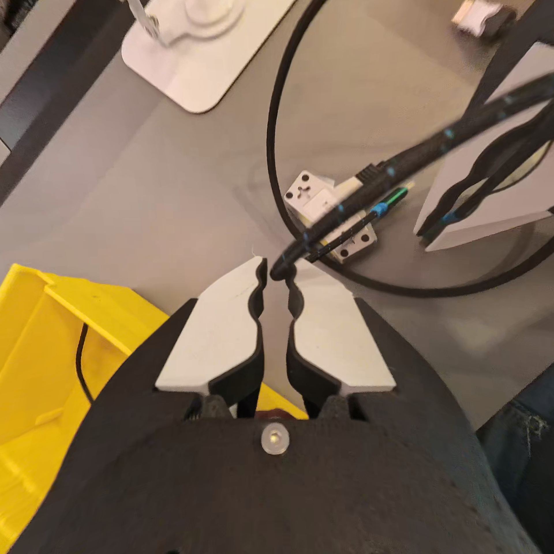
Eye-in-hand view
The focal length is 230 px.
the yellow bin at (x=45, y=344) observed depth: 22.5cm.
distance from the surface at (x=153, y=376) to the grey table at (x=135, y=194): 28.7cm.
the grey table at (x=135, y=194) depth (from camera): 28.2cm.
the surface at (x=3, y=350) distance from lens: 19.7cm.
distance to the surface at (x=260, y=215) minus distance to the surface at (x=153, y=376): 18.3cm.
